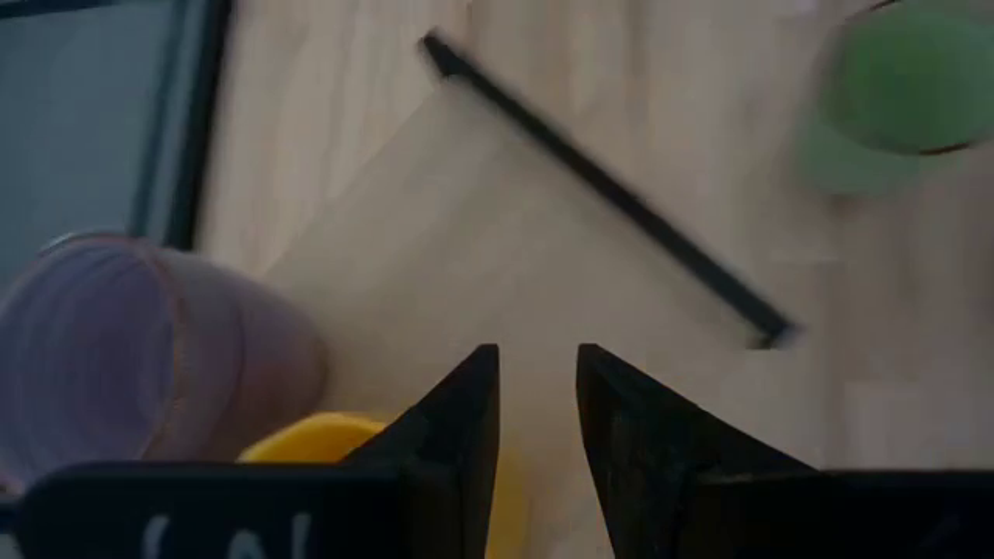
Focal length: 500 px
Horizontally, relative to the lilac ribbed mug, is the thin black bar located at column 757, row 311 left or right in the picture? Right
I need the gripper to get away from the lilac ribbed mug. In the image, should it go down or up? Up
